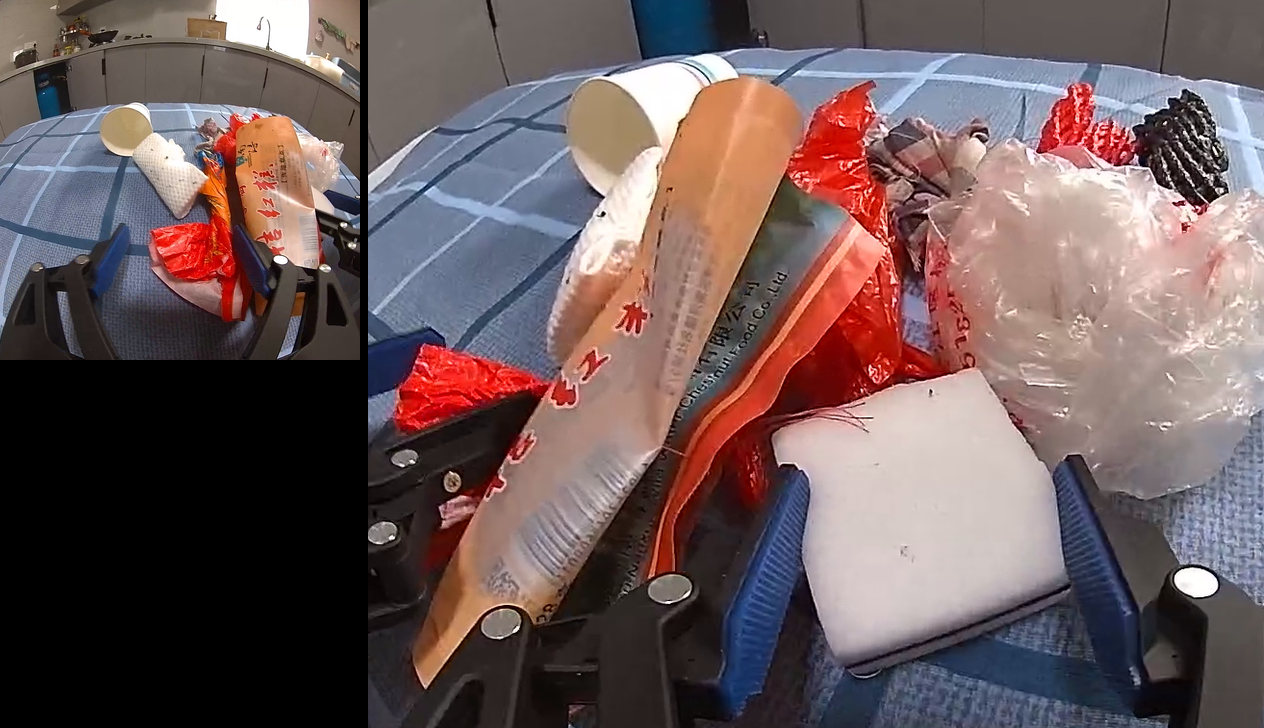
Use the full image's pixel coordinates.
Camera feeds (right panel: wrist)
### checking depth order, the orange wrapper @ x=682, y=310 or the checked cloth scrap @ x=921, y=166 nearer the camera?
orange wrapper

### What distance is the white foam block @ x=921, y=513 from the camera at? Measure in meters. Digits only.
0.114

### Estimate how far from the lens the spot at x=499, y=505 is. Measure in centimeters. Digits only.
11.8

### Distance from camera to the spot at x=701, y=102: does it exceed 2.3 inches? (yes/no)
Yes

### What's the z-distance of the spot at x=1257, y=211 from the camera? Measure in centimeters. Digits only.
10.2

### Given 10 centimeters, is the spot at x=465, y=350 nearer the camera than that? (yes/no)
No

